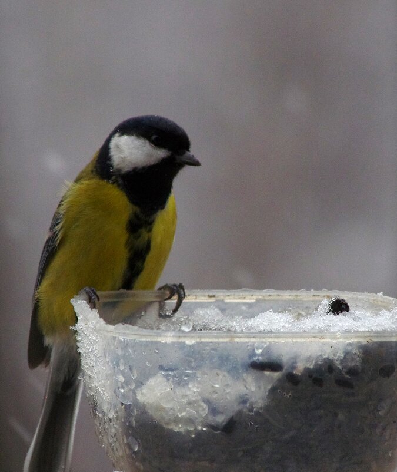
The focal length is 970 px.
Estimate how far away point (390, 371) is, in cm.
34.7
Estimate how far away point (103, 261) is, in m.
0.481
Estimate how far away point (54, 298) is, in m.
0.496
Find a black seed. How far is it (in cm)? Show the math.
Location: (266, 366)
Endpoints: (249, 364), (283, 368)
Apparent size = sqrt((283 - 249)**2 + (368 - 364)**2) = 34 px
Physical size ~ 1.2 cm
Depth = focal length * physical size / apparent size = 970 * 1.2 / 34 = 34.2 cm
